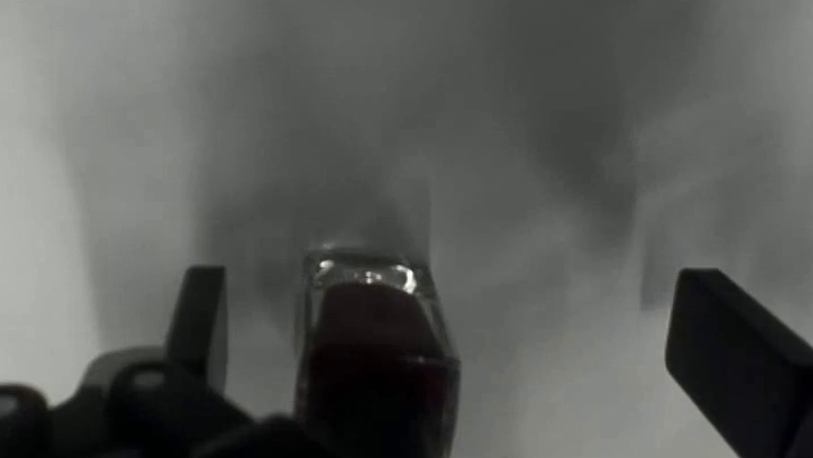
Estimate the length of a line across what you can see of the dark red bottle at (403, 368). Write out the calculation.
Actual size ≈ 2.7 cm
Edges: (300, 361), (459, 372)
Size in pixels = √((459 − 300)² + (372 − 361)²) = 159 px
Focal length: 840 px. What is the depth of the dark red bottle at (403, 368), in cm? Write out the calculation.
Depth = focal length × actual size / size in pixels = 840 × 2.7 / 159 = 14.3 cm
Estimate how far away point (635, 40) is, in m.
0.165
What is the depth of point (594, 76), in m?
0.167
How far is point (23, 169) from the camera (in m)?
0.175
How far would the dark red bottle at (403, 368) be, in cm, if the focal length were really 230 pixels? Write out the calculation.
Depth = focal length × actual size / size in pixels = 230 × 2.7 / 159 = 3.9 cm
